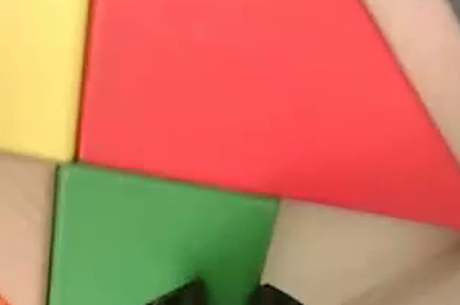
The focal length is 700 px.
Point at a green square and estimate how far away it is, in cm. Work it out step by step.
Position in the image: (158, 247)
Endpoints: (51, 248), (255, 284)
Span in the image = √((255 − 51)² + (284 − 248)²) = 207 px
Actual span ≈ 3.5 cm
Distance from the camera = focal length × actual span / span in the image = 700 × 3.5 / 207 = 11.8 cm
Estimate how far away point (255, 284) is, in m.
0.12
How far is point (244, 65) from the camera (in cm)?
10.2
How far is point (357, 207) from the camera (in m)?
0.11
